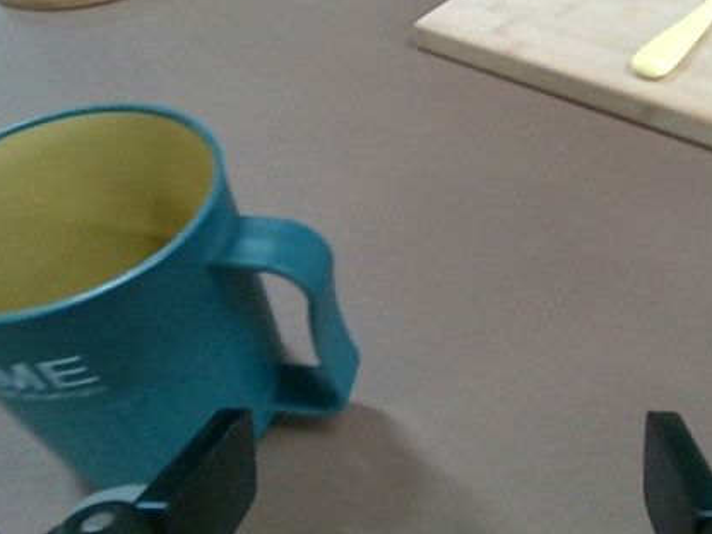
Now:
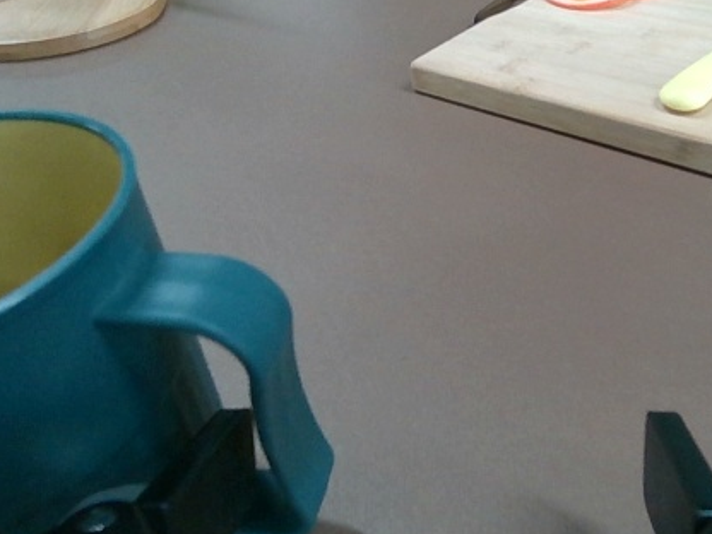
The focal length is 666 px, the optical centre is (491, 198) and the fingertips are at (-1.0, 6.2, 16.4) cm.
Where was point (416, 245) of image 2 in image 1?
[420, 192]
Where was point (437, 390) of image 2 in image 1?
[437, 310]
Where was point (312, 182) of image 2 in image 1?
[330, 133]
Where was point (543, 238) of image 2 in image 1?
[524, 188]
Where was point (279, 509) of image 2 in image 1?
[321, 391]
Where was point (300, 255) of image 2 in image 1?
[324, 198]
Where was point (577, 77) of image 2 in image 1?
[562, 41]
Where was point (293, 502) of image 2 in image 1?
[332, 386]
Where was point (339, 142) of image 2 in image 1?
[352, 97]
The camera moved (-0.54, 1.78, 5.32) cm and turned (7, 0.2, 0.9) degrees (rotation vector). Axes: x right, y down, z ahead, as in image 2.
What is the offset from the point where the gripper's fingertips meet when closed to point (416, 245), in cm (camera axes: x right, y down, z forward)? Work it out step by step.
In image 1: (420, 192)
Lens distortion: small
With the camera's turn undone = (420, 192) rotated by (-7, -0.2, -0.9) degrees = (418, 275)
Parallax in y = 275 − 245 = 30 px
Pixels from centre = 275 − 198 = 77 px
Depth = (focal length × move down − pixels from centre × move ahead) ÷ parallax = (666 × 1.78 − 77 × 5.32) ÷ 30 = (1185.48 − 409.64) ÷ 30 = 775.84 ÷ 30 = 25.9 cm
Right of the camera = (x − centre x) × depth ÷ focal length = (416 − 491) × 25.9 ÷ 666 = -2.9 cm
Down from the camera = (y − centre y) × depth ÷ focal length = (245 − 198) × 25.9 ÷ 666 = 1.8 cm
Offset = (right, down, depth) − fingertips = (-2.9, 1.8, 25.9) − (-1.0, 6.2, 16.4) = (-1.9, -4.4, 9.5) cm
Between the fingers? no
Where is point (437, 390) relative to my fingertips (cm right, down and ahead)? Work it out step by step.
In image 1: (437, 310)
Lens distortion: small
With the camera's turn undone = (437, 310) rotated by (-7, -0.2, -0.9) degrees = (436, 397)
Parallax in y = 397 − 390 = 7 px, too small to triangulate
Depth ≈ 20.1 cm
Right of the camera = (x − centre x) × depth ÷ focal length = (437 − 491) × 20.1 ÷ 666 = -1.6 cm
Down from the camera = (y − centre y) × depth ÷ focal length = (390 − 198) × 20.1 ÷ 666 = 5.8 cm
Offset = (right, down, depth) − fingertips = (-1.6, 5.8, 20.1) − (-1.0, 6.2, 16.4) = (-0.6, -0.4, 3.7) cm
Between the fingers? no
